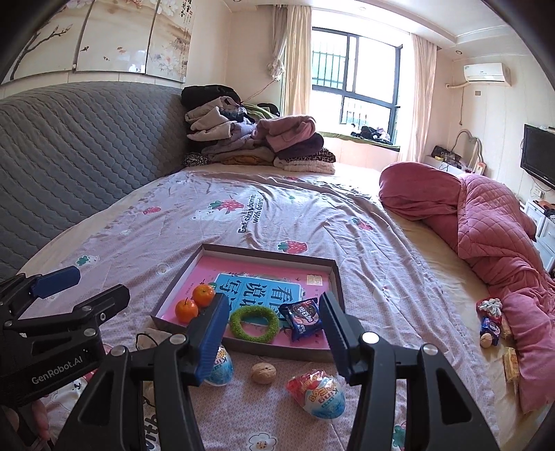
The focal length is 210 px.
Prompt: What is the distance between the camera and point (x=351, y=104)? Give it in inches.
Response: 106.8

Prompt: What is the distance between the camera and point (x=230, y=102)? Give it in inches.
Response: 47.4

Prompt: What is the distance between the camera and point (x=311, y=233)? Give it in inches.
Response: 23.0

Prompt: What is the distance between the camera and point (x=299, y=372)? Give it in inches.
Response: 10.0

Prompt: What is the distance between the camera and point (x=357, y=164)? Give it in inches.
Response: 104.3

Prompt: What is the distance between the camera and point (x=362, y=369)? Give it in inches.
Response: 2.6

